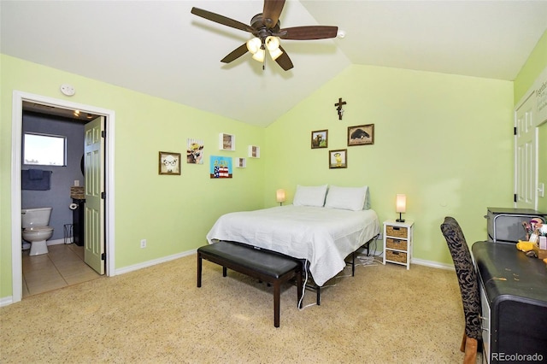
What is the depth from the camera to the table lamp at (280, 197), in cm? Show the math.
Edge pixels: (280, 188), (281, 206)
Actual size parallel to the image plane ≈ 34.2 cm
Size in pixels = √((281 − 280)² + (206 − 188)²) = 18 px
Focal length ≈ 240 px
Distance from the camera = focal length × actual size / size in pixels = 240 × 34.2 / 18 = 456.0 cm
